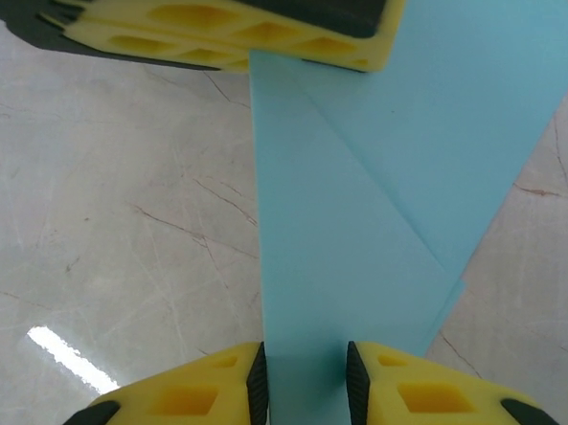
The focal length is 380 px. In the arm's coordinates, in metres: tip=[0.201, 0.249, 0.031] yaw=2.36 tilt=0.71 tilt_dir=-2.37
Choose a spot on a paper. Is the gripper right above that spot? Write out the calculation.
Paper: at (386, 166)
Spot straight below the gripper: (307, 355)
Offset right in the picture ≈ 0.026 m
Offset up in the picture ≈ 0.056 m
Picture right, in the arm's axes = (cos(yaw), sin(yaw)) = (cos(2.36), sin(2.36)) = (-0.710, 0.704)
Picture up, in the arm's axes = (-sin(yaw), cos(yaw)) = (-0.704, -0.710)
Move = offset right * picture right + offset up * picture up = 0.026 * (-0.710, 0.704) + 0.056 * (-0.704, -0.710) = (-0.058, -0.021) m
Goal = tip + move = (0.201, 0.249) + (-0.058, -0.021) = (0.143, 0.228) m
Length of the move = sqrt((-0.058)^2 + (-0.021)^2) = 0.062 m
Lined up (within 0.02 m)? 0.062 >= 0.02, so no
